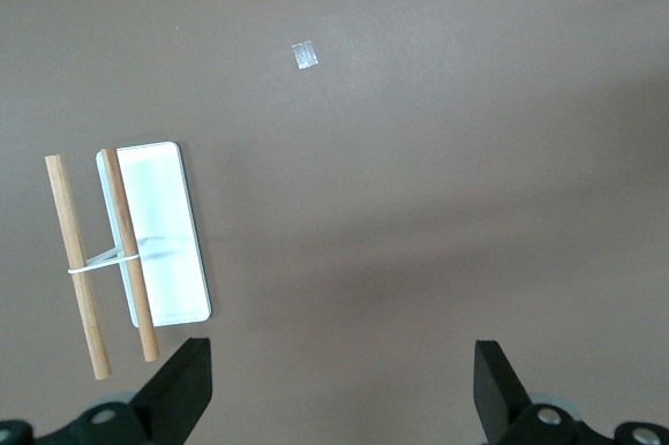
Measured only along the gripper's pointing direction, how far away from the fingertips is the small tape square near [303, 55]? Round it.
16 in

left or right of the jaws: the small tape square near [303, 55]
left

vertical distance from gripper axis to the small tape square near [303, 55] (end-effector frame)? Round it.
up by 7 in

